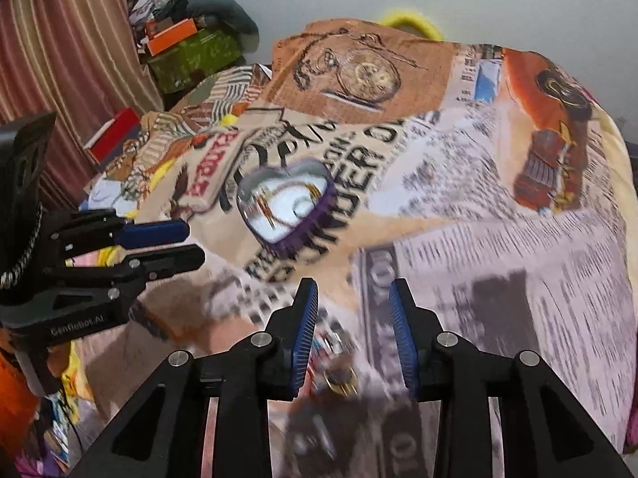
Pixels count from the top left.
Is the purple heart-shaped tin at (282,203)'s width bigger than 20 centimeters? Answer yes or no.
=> No.
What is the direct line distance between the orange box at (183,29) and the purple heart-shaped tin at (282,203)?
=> 56.8 inches.
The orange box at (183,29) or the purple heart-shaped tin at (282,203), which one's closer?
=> The purple heart-shaped tin.
